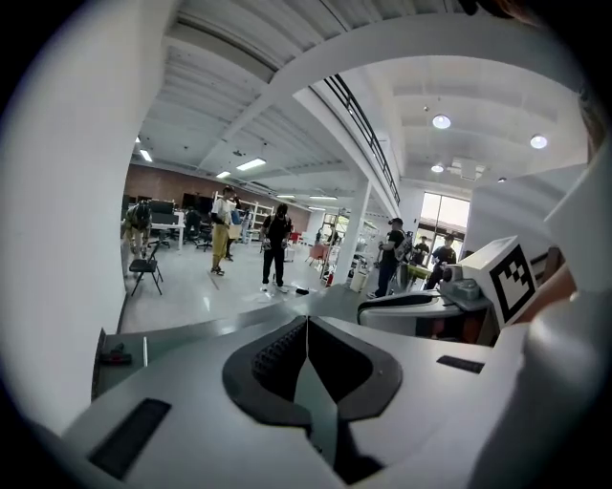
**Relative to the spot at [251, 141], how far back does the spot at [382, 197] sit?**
126 centimeters.

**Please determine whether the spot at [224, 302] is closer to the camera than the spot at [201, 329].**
No.

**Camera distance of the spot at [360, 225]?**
311 centimeters.

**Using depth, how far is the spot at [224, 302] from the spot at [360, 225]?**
304 centimeters.

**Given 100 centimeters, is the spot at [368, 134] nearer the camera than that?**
No.

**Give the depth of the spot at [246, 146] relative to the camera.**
280 centimeters.

